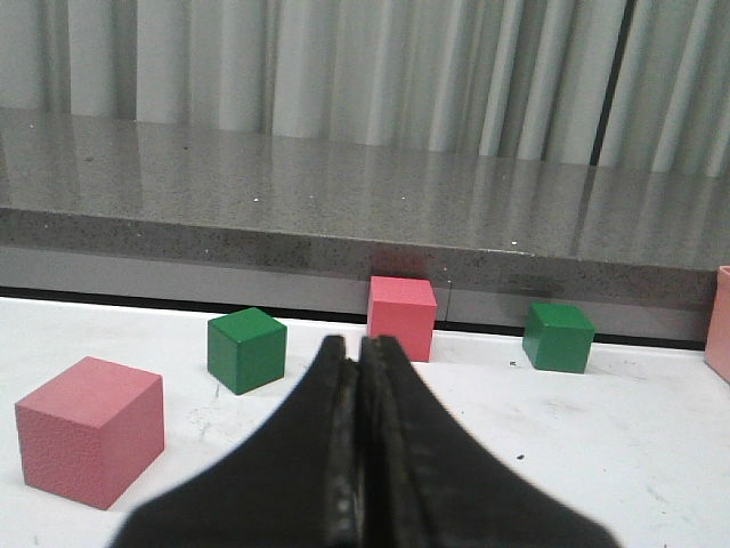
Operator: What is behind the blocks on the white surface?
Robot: A long grey speckled ledge is behind the blocks.
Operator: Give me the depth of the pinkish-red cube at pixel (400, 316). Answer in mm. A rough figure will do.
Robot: 514
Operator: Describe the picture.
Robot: Several coloured blocks sit on a white surface in front of a grey speckled ledge and a pale pleated backdrop, with dark gripper fingers blurred in the foreground.
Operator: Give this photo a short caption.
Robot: Gripper facing scattered coloured blocks
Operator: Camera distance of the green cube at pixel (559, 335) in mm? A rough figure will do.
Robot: 528
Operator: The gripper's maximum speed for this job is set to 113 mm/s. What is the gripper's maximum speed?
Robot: 113 mm/s
